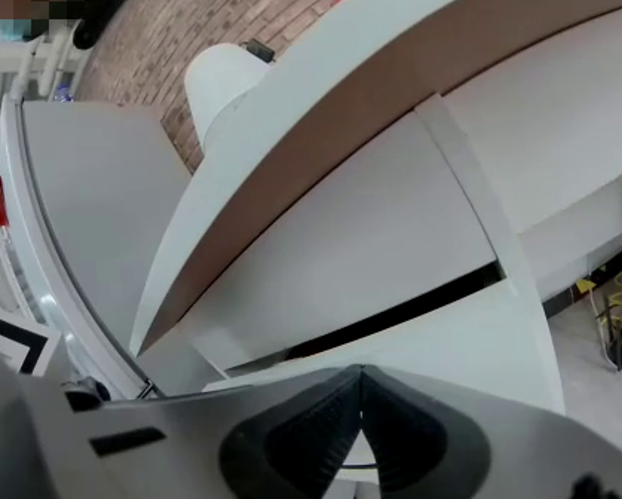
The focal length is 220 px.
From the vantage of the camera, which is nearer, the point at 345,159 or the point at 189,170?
the point at 345,159

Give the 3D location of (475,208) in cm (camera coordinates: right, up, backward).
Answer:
(6.8, 1.8, -7.6)

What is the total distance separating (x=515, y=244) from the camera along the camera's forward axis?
0.234 ft

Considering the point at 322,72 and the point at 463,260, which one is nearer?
the point at 322,72

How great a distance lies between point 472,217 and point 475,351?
6.9cm

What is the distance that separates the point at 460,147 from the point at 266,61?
45.4cm

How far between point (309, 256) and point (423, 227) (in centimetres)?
6.2

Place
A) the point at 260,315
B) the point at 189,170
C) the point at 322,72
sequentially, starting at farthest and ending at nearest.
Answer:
the point at 189,170
the point at 260,315
the point at 322,72

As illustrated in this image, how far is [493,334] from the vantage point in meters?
0.082

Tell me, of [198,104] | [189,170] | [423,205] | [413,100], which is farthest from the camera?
[189,170]

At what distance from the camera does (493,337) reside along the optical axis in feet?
0.270

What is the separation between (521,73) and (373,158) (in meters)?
0.073

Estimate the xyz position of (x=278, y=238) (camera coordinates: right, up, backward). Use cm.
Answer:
(-1.8, 0.6, -12.6)

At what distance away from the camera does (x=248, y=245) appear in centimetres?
13.9

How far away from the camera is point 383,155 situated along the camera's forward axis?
84 millimetres

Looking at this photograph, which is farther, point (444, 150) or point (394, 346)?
point (394, 346)

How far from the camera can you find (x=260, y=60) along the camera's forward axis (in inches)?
13.21

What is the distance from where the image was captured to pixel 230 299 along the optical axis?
0.172 m

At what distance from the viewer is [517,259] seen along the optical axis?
0.073m

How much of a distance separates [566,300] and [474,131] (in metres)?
0.880

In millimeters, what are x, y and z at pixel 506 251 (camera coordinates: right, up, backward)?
(86, -1, -74)

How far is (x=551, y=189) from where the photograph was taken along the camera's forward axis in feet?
0.194

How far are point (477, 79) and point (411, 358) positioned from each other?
0.132 m
